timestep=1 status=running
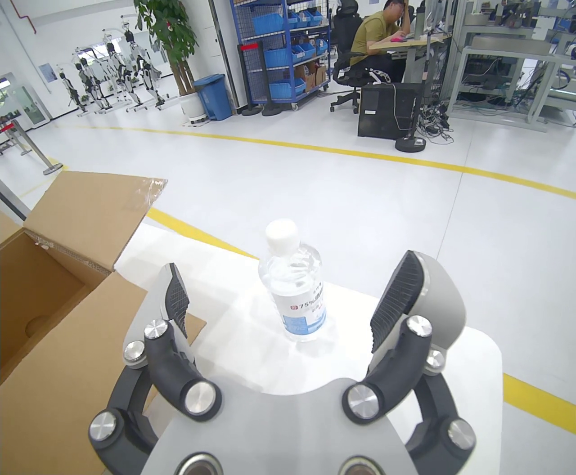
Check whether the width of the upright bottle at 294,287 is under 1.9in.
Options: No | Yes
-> No
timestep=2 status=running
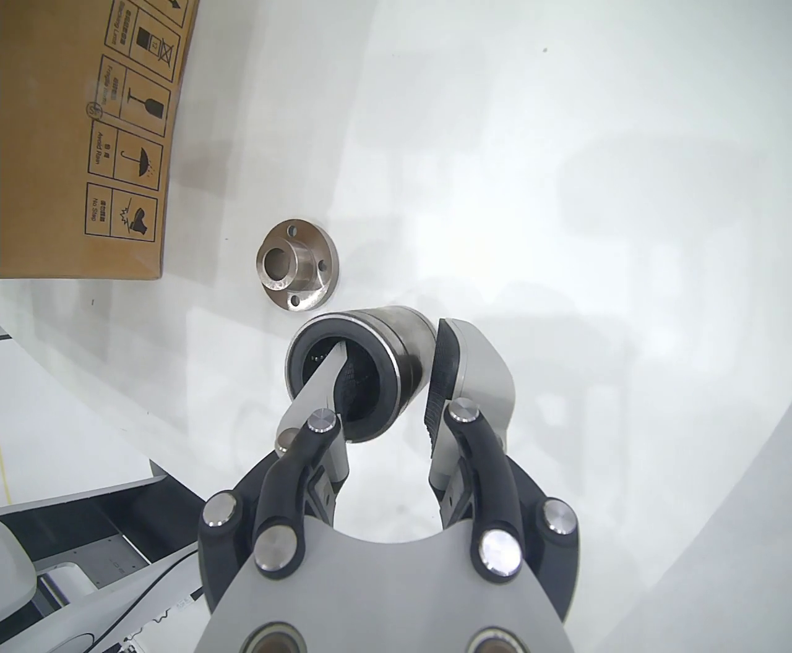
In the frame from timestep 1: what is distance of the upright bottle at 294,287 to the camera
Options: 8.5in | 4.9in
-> 8.5in
